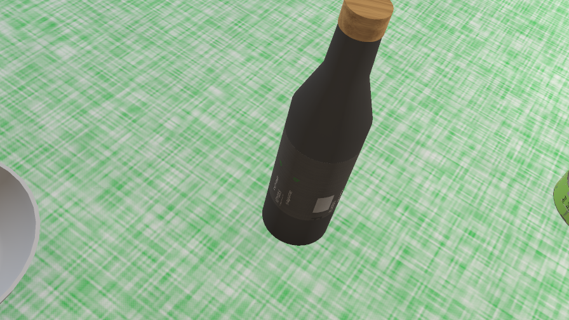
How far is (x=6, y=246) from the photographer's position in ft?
1.48

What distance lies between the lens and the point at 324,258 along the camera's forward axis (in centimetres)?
50.7

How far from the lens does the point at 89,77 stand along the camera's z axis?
589 mm

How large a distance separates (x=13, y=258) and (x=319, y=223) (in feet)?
0.78

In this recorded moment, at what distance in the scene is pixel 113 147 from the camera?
1.773 ft

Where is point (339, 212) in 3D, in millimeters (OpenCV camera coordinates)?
(50, 48, 540)

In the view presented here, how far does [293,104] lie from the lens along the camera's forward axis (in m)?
0.42

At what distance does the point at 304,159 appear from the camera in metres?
0.42

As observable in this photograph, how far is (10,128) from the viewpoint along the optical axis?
1.750ft

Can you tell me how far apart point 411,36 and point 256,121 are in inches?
9.98

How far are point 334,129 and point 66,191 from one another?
246 mm

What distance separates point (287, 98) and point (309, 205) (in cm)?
18.8

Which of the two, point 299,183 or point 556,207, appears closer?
point 299,183

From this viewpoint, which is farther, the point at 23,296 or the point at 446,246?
the point at 446,246

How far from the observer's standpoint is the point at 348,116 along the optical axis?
15.56 inches

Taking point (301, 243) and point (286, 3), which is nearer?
point (301, 243)

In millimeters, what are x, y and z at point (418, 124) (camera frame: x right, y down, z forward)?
(143, -37, 630)

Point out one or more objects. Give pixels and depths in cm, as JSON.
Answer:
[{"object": "bottle", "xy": [326, 127], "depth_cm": 39.9}]
